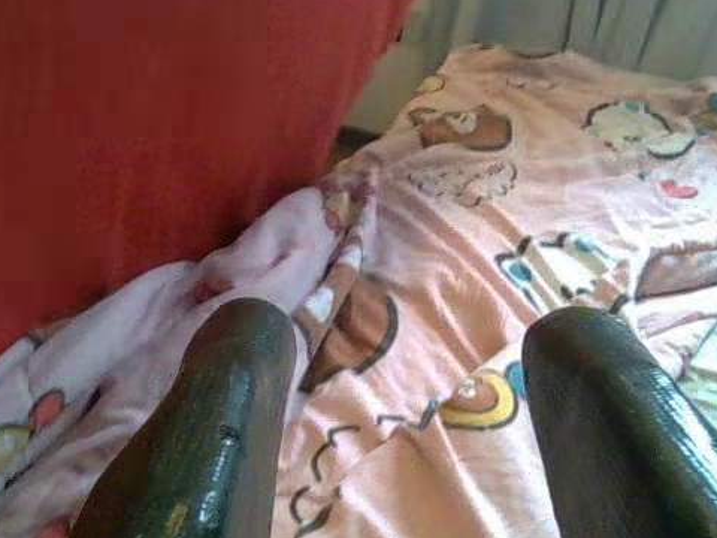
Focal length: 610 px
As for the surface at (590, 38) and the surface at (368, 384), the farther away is the surface at (590, 38).
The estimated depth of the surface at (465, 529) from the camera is 0.356 meters.
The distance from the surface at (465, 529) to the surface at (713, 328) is 0.439 meters.
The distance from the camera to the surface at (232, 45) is 0.417 meters.
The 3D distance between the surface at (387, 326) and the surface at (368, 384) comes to 0.081 meters.
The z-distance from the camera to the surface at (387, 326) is 0.562 meters.
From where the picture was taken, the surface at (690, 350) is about 0.593 meters away.
